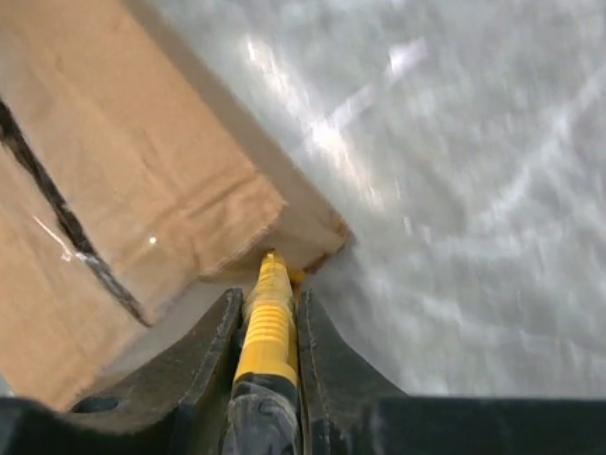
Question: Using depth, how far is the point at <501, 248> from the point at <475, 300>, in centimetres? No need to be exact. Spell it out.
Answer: three centimetres

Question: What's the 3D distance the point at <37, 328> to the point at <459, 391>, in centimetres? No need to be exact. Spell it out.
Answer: twenty centimetres

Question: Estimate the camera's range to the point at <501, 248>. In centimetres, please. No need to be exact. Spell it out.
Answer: twenty-eight centimetres

